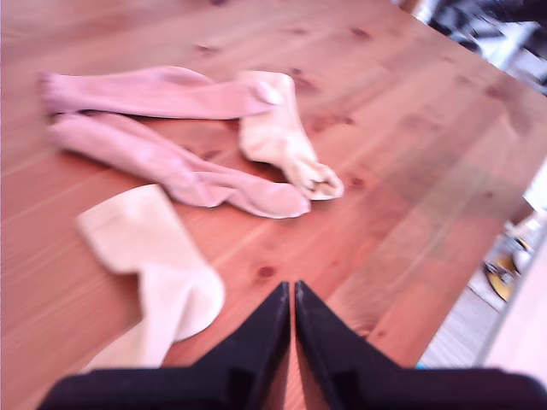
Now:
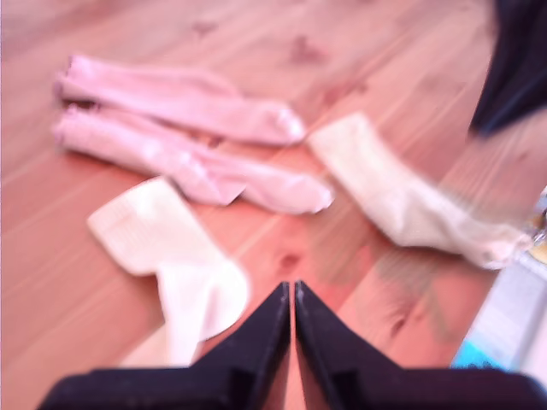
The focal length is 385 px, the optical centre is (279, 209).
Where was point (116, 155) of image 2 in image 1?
[110, 160]
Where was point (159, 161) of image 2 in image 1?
[151, 164]
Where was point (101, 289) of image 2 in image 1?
[83, 283]
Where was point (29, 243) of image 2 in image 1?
[18, 234]
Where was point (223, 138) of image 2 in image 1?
[215, 153]
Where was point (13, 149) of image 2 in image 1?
[11, 145]
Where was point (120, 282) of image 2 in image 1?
[102, 279]
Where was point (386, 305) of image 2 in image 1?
[352, 320]
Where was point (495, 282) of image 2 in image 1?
[454, 307]
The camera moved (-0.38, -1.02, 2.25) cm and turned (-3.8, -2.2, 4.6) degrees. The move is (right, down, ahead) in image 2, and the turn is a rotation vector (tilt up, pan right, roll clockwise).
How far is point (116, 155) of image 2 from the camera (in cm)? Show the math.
Same point in image 1: (110, 160)
Lens distortion: small
Corrected for the turn = (110, 160) rotated by (3.8, 2.2, -4.6) degrees = (121, 148)
Disparity in y = 148 - 155 = -7 px, too small to triangulate
Depth ≈ 33.7 cm
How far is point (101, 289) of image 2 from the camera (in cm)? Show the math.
Same point in image 1: (83, 283)
Lens distortion: small
Corrected for the turn = (83, 283) rotated by (3.8, 2.2, -4.6) degrees = (109, 270)
Disparity in y = 270 - 289 = -19 px
Pixels from centre = 270 - 209 = 61 px
Depth = (focal length · move down - pixels from centre · move ahead) / disparity = (385 · (-1.02) - 61 · 2.25) / (-19) = (-392.7 - 137.25) / (-19) = -529.95 / (-19) = 27.9 cm
